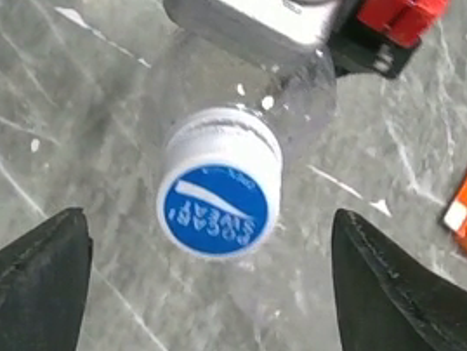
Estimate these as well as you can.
Input: Is the cap @ (x=219, y=190) too wide for a parallel gripper with a 6 cm stroke?
Output: no
Input: To reach the bottle, which vertical direction in the picture must the cap @ (x=219, y=190) travel?
Output: up
Input: With the bottle as the reference, is the cap @ (x=219, y=190) to its left or right in the image?
Output: left
